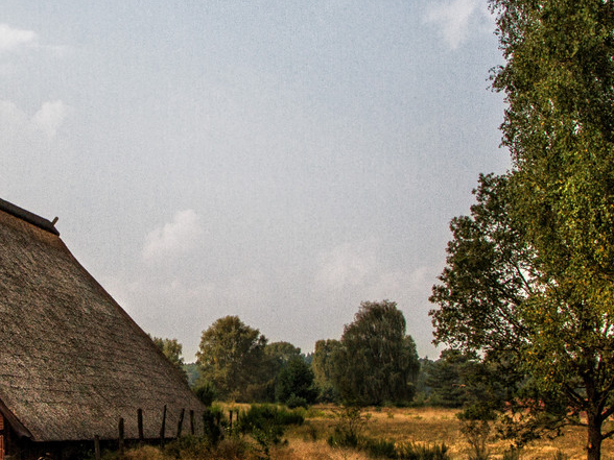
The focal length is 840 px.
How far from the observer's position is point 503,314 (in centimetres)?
2414

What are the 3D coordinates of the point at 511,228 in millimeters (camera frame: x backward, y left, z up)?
(-23706, -5153, 62)

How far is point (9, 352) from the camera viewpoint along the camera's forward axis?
1701 cm

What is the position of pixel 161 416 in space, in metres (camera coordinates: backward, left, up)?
(-24.37, 4.37, -5.46)

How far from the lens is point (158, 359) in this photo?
28.7m

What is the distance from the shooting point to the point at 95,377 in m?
21.1

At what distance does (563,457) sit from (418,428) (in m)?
12.5

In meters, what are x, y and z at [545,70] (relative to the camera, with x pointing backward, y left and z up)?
(-15.77, -4.03, 2.83)

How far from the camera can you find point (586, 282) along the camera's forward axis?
14.9 metres

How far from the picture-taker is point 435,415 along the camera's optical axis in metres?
56.8

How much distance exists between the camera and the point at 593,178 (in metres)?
14.4

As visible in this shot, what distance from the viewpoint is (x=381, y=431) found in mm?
40146

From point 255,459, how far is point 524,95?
10.8 metres

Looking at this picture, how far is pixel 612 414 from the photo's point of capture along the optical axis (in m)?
23.9
